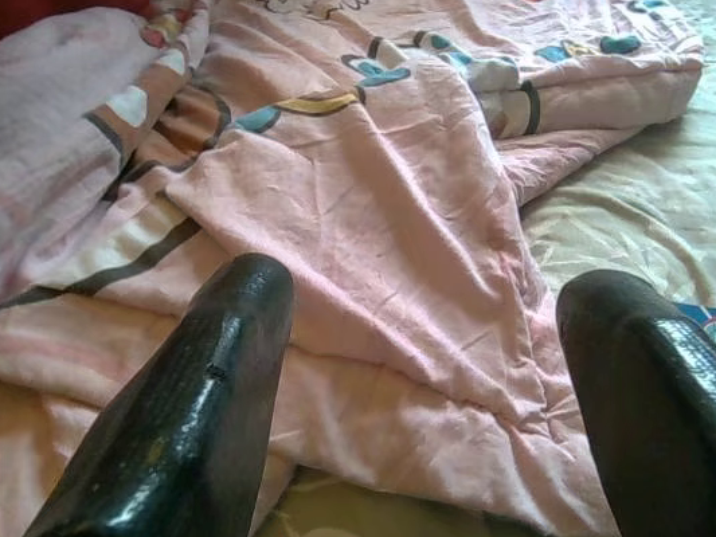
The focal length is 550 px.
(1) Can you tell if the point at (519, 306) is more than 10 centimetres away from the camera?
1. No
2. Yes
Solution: 2
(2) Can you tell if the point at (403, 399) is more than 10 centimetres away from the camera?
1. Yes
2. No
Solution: 1
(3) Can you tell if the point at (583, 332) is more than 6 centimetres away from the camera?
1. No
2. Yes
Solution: 2
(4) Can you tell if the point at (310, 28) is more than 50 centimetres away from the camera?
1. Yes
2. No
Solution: 1
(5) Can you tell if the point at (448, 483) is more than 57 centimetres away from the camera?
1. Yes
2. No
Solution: 2
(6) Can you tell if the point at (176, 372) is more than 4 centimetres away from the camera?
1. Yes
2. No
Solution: 1
